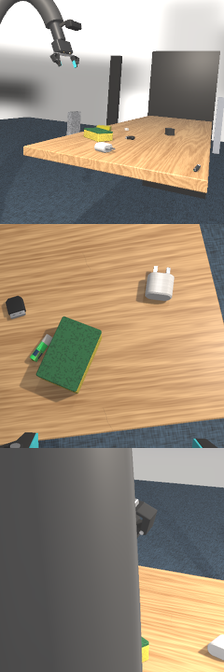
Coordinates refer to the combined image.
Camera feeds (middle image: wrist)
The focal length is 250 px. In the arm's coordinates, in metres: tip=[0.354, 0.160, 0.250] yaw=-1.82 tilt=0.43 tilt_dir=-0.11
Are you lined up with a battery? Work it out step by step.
Battery: at (41, 348)
Where the gripper would land: (108, 427)
Gap right in the picture ≈ -0.116 m
Gap up in the picture ≈ 0.126 m
Picture right, in the arm's axes = (cos(yaw), sin(yaw)) = (cos(-1.82), sin(-1.82)) = (-0.247, -0.969)
Picture up, in the arm's axes = (-sin(yaw), cos(yaw)) = (0.969, -0.247)
Move = gap right × picture right + gap up × picture up = -0.116 × (-0.247, -0.969) + 0.126 × (0.969, -0.247) = (0.151, 0.081) m
Goal = tip + move = (0.354, 0.160) + (0.151, 0.081) = (0.505, 0.241) m
Distance to move = √(0.151² + 0.081²) = 0.171 m
Lined up (within 0.02 m)? 0.171 ≥ 0.02, so no
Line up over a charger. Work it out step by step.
Charger: at (160, 285)
Where the gripper would land: (108, 427)
Gap right in the picture ≈ 0.080 m
Gap up in the picture ≈ 0.235 m
Picture right, in the arm's axes = (cos(yaw), sin(yaw)) = (cos(-1.82), sin(-1.82)) = (-0.247, -0.969)
Picture up, in the arm's axes = (-sin(yaw), cos(yaw)) = (0.969, -0.247)
Move = gap right × picture right + gap up × picture up = 0.080 × (-0.247, -0.969) + 0.235 × (0.969, -0.247) = (0.208, -0.136) m
Goal = tip + move = (0.354, 0.160) + (0.208, -0.136) = (0.562, 0.024) m
Distance to move = √(0.208² + (-0.136)²) = 0.249 m
Already lined up (within 0.02 m)? 0.249 ≥ 0.02, so no
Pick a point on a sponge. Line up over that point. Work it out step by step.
Sponge: at (70, 355)
Where the gripper would land: (108, 427)
Gap right in the picture ≈ -0.063 m
Gap up in the picture ≈ 0.110 m
Picture right, in the arm's axes = (cos(yaw), sin(yaw)) = (cos(-1.82), sin(-1.82)) = (-0.247, -0.969)
Picture up, in the arm's axes = (-sin(yaw), cos(yaw)) = (0.969, -0.247)
Move = gap right × picture right + gap up × picture up = -0.063 × (-0.247, -0.969) + 0.110 × (0.969, -0.247) = (0.122, 0.034) m
Goal = tip + move = (0.354, 0.160) + (0.122, 0.034) = (0.476, 0.194) m
Distance to move = √(0.122² + 0.034²) = 0.127 m
Already lined up (within 0.02 m)? 0.127 ≥ 0.02, so no
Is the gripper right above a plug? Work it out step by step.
Plug: at (16, 307)
Where the gripper would land: (108, 427)
Gap right in the picture ≈ -0.167 m
Gap up in the picture ≈ 0.200 m
Picture right, in the arm's axes = (cos(yaw), sin(yaw)) = (cos(-1.82), sin(-1.82)) = (-0.247, -0.969)
Picture up, in the arm's axes = (-sin(yaw), cos(yaw)) = (0.969, -0.247)
Move = gap right × picture right + gap up × picture up = -0.167 × (-0.247, -0.969) + 0.200 × (0.969, -0.247) = (0.235, 0.112) m
Goal = tip + move = (0.354, 0.160) + (0.235, 0.112) = (0.589, 0.272) m
Distance to move = √(0.235² + 0.112²) = 0.260 m
Lined up (within 0.02 m)? 0.260 ≥ 0.02, so no
